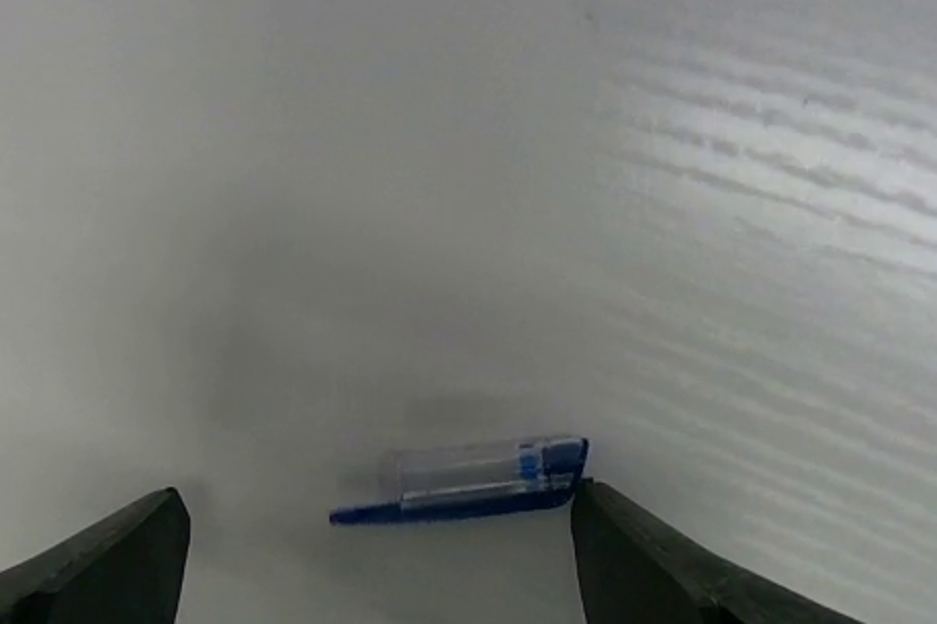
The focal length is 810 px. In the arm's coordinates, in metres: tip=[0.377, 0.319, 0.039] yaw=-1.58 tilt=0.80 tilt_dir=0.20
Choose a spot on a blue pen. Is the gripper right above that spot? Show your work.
Blue pen: at (518, 475)
Spot straight below the gripper: (390, 494)
Gap right in the picture ≈ 0.025 m
Gap up in the picture ≈ 0.004 m
Picture right, in the arm's axes = (cos(yaw), sin(yaw)) = (cos(-1.58), sin(-1.58)) = (-0.009, -1.000)
Picture up, in the arm's axes = (-sin(yaw), cos(yaw)) = (1.000, -0.009)
Move = gap right · picture right + gap up · picture up = 0.025 · (-0.009, -1.000) + 0.004 · (1.000, -0.009) = (0.004, -0.025) m
Target = tip + move = (0.377, 0.319) + (0.004, -0.025) = (0.381, 0.294) m
Length of the move = √(0.004² + (-0.025)²) = 0.025 m
Lined up (within 0.02 m)? 0.025 ≥ 0.02, so no
